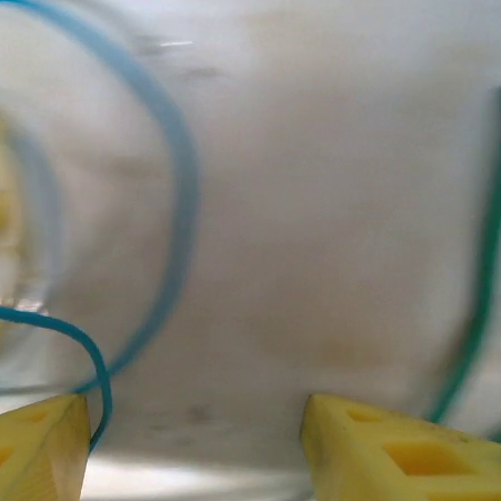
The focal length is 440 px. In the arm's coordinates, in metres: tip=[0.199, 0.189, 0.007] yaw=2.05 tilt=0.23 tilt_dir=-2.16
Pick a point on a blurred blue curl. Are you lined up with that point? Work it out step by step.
Blurred blue curl: at (186, 172)
Spot straight below the gripper: (200, 412)
Offset right in the image ≈ -0.002 m
Offset up in the image ≈ 0.052 m
Image right, in the arm's axes = (cos(yaw), sin(yaw)) = (cos(2.05), sin(2.05)) = (-0.461, 0.887)
Image up, in the arm's axes = (-sin(yaw), cos(yaw)) = (-0.887, -0.461)
Move = offset right × image right + offset up × image up = -0.002 × (-0.461, 0.887) + 0.052 × (-0.887, -0.461) = (-0.045, -0.026) m
New position = tip + move = (0.199, 0.189) + (-0.045, -0.026) = (0.154, 0.163) m
Distance to move = √((-0.045)² + (-0.026)²) = 0.052 m
Lined up (within 0.02 m)? 0.052 ≥ 0.02, so no
